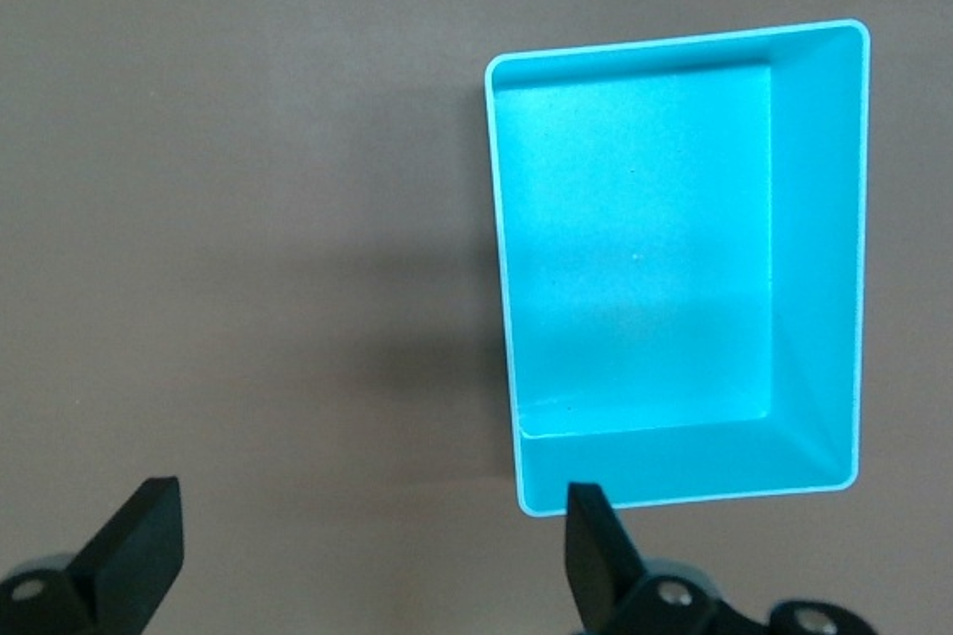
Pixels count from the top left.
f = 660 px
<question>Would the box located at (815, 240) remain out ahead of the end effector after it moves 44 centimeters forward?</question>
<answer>No</answer>
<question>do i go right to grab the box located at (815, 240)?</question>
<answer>Yes</answer>
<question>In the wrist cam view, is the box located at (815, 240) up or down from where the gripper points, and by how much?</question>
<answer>Up by 3.9 centimeters</answer>
